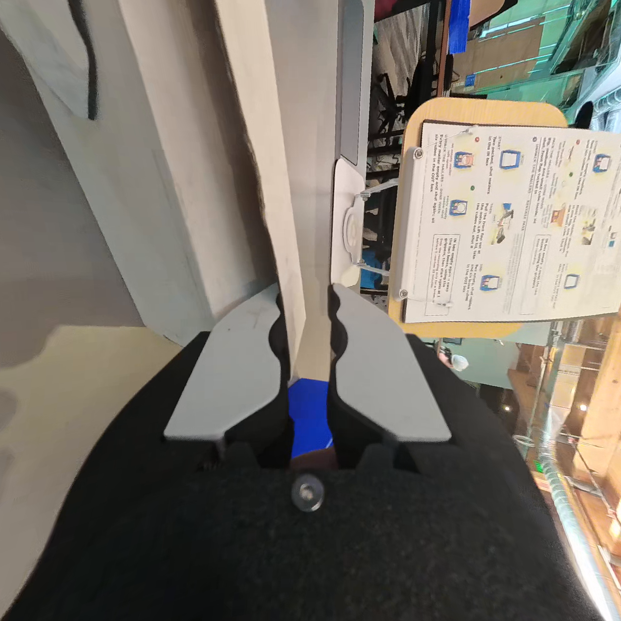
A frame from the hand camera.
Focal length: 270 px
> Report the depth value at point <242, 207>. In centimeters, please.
roughly 11.2 cm
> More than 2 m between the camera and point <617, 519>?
yes
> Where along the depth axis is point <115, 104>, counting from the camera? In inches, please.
roughly 3.5 in
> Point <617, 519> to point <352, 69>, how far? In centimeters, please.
roughly 565.4 cm
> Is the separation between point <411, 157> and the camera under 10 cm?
no
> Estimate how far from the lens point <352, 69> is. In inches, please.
roughly 17.9 in
